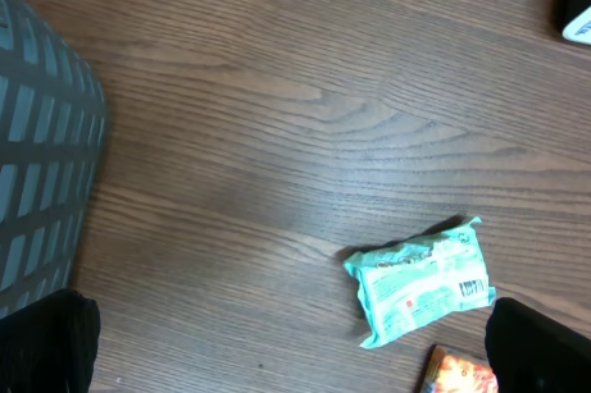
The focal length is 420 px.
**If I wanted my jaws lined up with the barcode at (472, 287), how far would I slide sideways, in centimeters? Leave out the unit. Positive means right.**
15.1

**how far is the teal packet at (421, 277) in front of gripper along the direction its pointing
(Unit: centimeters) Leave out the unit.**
19.0

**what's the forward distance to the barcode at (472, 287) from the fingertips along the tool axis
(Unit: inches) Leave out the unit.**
7.6

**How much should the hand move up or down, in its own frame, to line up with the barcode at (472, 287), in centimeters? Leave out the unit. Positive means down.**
16.8

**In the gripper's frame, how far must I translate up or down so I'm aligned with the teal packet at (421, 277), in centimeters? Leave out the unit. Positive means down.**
15.3

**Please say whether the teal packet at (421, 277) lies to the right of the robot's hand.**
yes

